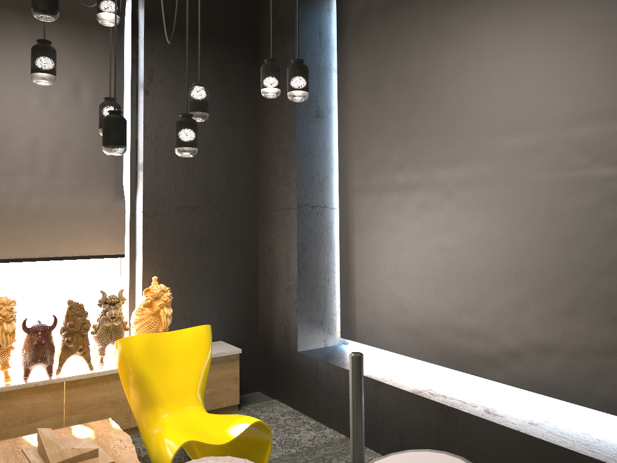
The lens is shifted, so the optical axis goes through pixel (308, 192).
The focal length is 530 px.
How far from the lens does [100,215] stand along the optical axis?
451cm

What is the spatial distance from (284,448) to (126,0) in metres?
4.02

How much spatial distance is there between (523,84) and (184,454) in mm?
3306

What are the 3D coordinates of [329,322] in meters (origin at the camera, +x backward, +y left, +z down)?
(-4.70, -0.19, 1.14)

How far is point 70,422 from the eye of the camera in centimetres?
375

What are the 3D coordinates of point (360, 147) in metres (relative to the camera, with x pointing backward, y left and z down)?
(-4.54, -0.44, -0.39)

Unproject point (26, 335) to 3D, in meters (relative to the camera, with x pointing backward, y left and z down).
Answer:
(-3.61, 1.91, 0.97)

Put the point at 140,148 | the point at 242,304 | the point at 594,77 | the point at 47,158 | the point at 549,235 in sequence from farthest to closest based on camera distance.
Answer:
1. the point at 242,304
2. the point at 140,148
3. the point at 47,158
4. the point at 549,235
5. the point at 594,77

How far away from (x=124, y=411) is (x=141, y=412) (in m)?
0.74

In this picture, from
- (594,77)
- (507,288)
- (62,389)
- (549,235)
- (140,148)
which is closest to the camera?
(594,77)

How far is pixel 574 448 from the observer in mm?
2549

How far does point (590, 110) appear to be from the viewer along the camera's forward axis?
2.92m

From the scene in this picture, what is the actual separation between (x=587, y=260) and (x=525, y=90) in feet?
3.50

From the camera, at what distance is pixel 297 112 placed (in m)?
4.62

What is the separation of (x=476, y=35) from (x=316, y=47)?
162 centimetres

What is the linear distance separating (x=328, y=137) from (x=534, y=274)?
222 cm

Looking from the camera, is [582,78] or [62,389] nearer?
[582,78]

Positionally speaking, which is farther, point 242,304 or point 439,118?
point 242,304

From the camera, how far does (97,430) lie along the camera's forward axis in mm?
3331

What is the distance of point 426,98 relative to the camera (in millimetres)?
3927

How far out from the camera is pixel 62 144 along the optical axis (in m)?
4.38

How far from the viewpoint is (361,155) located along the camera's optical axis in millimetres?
4533

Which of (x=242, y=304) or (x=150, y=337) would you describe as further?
(x=242, y=304)
